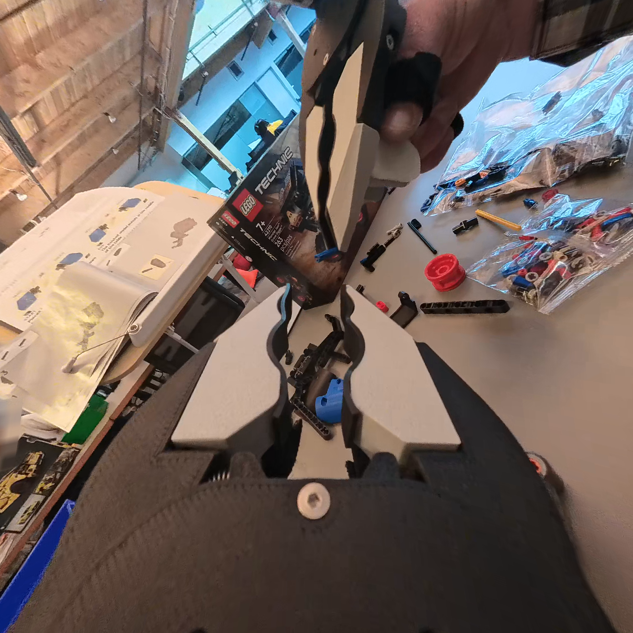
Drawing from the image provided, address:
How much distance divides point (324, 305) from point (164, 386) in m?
0.334

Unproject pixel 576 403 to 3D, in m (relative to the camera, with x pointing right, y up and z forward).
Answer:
(0.142, -0.048, 0.145)

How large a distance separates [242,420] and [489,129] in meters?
0.441

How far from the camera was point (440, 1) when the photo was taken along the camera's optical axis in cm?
14.2

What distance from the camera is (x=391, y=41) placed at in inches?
5.12

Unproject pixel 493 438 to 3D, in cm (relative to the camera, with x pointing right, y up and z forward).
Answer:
(4.2, -2.9, 6.3)

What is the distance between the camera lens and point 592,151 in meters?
0.220

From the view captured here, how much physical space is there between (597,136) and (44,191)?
256.88 inches

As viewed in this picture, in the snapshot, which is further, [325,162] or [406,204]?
[406,204]

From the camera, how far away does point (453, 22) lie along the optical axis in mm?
149

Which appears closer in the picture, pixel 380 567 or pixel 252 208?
pixel 380 567

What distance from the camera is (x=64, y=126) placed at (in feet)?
13.990

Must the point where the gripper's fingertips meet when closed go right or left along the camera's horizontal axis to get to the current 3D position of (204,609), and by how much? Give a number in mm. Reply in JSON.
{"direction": "left", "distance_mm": 16}

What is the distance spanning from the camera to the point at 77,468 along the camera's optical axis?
1325 millimetres

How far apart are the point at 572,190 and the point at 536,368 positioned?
0.167 m

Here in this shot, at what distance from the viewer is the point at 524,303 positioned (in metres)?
0.197

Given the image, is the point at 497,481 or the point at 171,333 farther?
the point at 171,333

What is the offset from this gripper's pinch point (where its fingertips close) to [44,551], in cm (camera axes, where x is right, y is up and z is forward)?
(-36.2, -32.8, 20.2)

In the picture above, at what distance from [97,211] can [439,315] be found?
1.846 ft

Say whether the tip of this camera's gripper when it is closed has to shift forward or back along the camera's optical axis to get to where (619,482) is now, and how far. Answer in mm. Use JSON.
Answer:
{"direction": "back", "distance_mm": 32}

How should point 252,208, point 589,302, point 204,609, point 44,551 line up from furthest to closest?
1. point 44,551
2. point 252,208
3. point 589,302
4. point 204,609

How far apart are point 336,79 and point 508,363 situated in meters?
0.217

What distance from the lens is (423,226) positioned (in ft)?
1.136

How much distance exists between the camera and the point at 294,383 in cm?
31.7

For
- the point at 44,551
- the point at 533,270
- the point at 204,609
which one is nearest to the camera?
the point at 204,609

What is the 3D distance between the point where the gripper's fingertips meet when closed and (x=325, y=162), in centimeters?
8.8

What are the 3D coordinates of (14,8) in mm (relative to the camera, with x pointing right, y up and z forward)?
(-3030, 3086, 2663)
